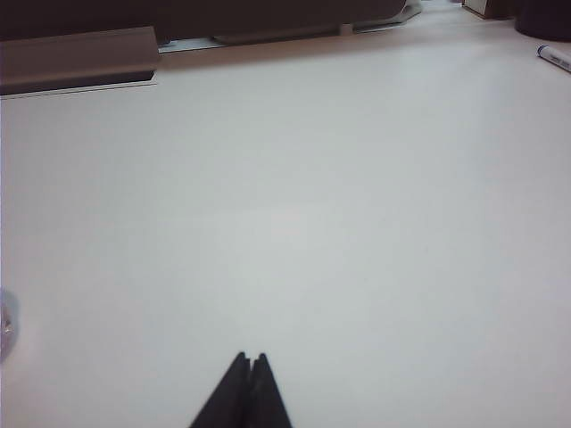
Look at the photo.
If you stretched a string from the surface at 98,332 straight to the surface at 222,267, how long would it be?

0.087 metres.

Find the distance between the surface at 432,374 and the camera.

0.214 metres.

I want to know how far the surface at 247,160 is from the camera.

0.407 metres.

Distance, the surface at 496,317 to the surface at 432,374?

0.057 metres.

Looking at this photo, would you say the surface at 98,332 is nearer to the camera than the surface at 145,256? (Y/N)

Y.

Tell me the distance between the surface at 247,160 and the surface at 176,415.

0.253 metres.

